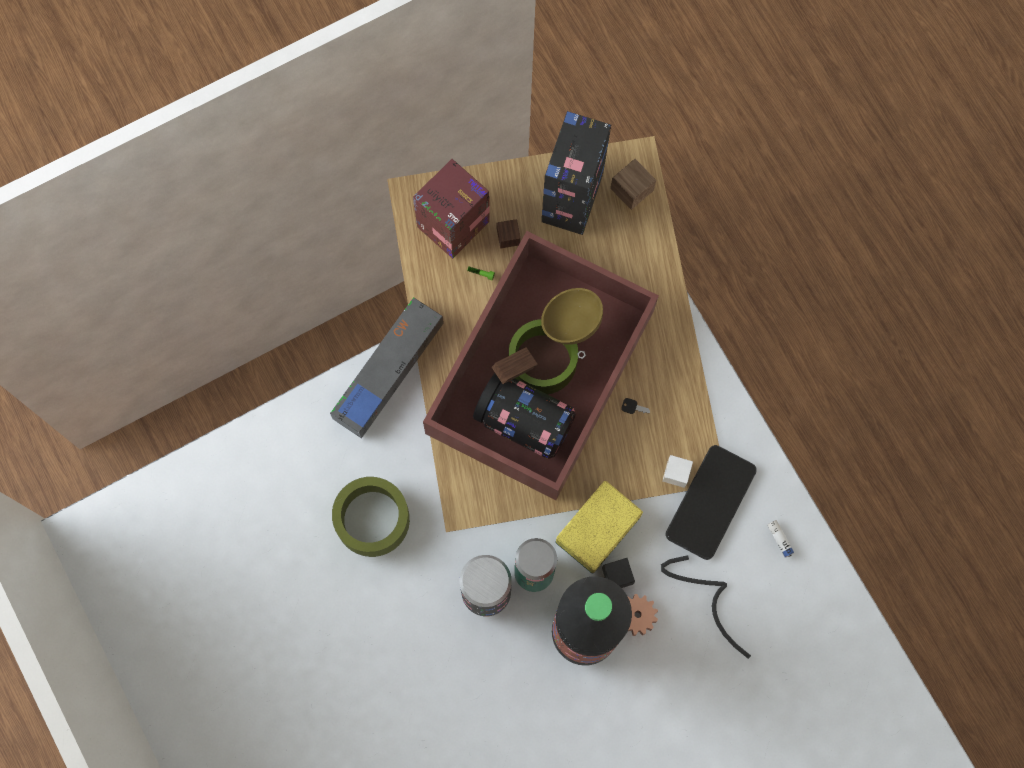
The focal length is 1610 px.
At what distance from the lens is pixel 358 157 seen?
245.8 centimetres

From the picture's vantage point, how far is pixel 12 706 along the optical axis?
2909 mm

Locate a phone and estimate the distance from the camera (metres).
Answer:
[711, 502], 2.170 metres

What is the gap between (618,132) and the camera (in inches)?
125.55

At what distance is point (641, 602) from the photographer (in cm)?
212.5

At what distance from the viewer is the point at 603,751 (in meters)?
2.099

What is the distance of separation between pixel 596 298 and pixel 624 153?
262mm

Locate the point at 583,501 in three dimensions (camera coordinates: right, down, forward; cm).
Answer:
(9.7, 15.9, 217.7)

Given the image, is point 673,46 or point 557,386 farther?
point 673,46

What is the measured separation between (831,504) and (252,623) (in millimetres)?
1287

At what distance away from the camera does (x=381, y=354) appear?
218.6 centimetres

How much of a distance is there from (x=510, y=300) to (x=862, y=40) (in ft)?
4.435

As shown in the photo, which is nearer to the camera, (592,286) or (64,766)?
(592,286)

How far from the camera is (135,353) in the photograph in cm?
272.2

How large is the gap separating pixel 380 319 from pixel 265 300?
0.331m

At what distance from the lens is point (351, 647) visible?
2129 mm

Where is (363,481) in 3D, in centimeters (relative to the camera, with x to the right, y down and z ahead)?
(-19.7, 12.9, 213.5)
